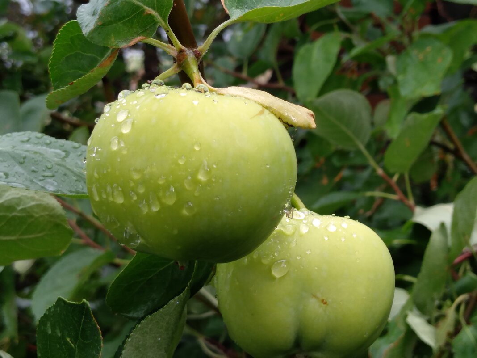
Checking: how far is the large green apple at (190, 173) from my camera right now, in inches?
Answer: Somewhere near 10 in.
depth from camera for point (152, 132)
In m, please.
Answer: Roughly 0.26 m from the viewpoint.
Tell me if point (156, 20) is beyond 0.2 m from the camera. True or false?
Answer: True.
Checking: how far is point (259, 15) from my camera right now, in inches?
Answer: Roughly 11 in.
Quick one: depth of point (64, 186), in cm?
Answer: It's 30 cm away.
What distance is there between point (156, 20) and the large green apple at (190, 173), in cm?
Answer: The distance is about 7 cm.
